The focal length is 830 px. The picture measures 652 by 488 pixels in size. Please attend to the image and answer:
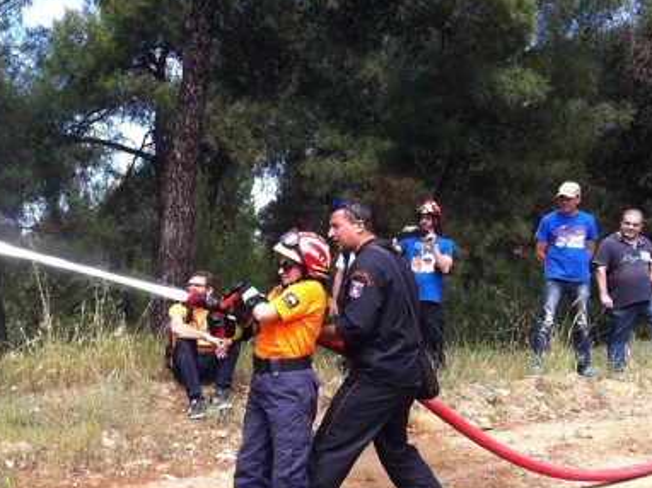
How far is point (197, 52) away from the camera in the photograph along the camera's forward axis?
855 cm

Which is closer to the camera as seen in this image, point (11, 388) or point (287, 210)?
point (11, 388)

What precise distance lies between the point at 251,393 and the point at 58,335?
3828mm

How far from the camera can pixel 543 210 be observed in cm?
1687

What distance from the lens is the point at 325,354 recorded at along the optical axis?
8649 mm

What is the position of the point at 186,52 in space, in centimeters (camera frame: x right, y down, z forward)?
(-145, -200, 863)

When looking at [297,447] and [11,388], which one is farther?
[11,388]

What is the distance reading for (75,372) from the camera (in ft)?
22.5

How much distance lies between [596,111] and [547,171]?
5.42 feet

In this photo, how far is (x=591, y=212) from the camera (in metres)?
17.8

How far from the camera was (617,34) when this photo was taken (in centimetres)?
1682

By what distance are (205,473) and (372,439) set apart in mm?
1640

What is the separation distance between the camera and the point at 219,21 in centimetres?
1030

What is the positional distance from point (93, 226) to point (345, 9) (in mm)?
7628

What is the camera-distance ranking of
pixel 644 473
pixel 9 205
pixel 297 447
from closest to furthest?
pixel 297 447, pixel 644 473, pixel 9 205

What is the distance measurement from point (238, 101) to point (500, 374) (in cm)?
643

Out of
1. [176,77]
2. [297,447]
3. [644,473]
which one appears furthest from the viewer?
[176,77]

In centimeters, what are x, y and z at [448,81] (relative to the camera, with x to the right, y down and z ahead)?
(176, -237, 1238)

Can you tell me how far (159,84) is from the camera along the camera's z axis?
1534 cm

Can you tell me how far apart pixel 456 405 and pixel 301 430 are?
10.3 feet

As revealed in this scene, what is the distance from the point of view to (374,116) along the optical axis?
13.2m

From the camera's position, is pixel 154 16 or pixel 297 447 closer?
pixel 297 447

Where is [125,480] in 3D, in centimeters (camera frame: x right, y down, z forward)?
(-130, 153, 529)
